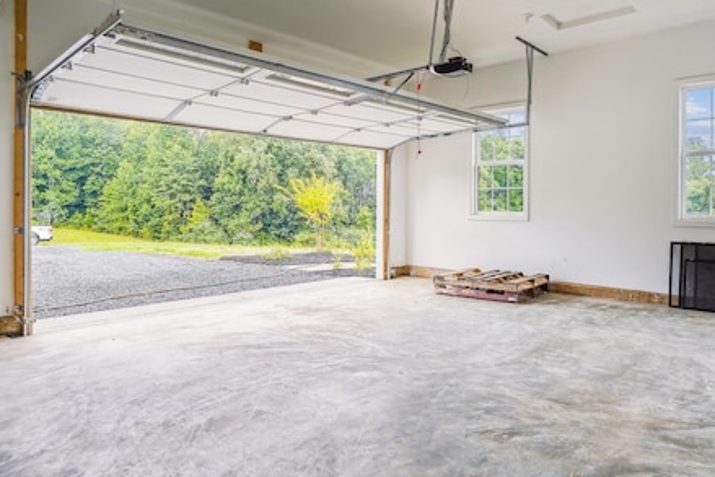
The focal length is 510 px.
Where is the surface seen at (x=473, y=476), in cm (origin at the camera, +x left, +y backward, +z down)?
(-53, -228, 107)

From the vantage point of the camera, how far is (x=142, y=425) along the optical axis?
9.55 feet

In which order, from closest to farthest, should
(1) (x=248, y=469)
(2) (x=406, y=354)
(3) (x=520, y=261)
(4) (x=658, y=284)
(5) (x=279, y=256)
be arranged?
(1) (x=248, y=469)
(2) (x=406, y=354)
(4) (x=658, y=284)
(3) (x=520, y=261)
(5) (x=279, y=256)

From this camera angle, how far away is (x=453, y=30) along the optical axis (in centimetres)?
666

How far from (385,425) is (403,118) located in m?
4.74

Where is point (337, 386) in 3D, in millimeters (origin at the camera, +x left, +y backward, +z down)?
(128, -3520, 1018)

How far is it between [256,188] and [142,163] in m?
3.25

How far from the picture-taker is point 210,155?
598 inches

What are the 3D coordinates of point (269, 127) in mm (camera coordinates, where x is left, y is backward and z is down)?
(1194, -7042, -1524)

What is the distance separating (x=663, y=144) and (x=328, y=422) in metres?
5.94

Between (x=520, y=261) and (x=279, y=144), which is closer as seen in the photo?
(x=520, y=261)

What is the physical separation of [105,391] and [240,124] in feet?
13.8

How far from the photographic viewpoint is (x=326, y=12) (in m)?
6.15

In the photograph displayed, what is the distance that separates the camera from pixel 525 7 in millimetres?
5860

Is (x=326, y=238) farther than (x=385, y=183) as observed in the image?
Yes

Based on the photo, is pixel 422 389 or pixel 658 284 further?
pixel 658 284

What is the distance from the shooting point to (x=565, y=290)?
24.2ft

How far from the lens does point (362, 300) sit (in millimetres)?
6973

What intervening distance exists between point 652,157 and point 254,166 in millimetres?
11170

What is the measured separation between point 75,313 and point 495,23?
629cm

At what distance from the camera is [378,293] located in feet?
24.6

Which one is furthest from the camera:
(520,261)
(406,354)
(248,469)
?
(520,261)

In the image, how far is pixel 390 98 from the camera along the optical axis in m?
5.69
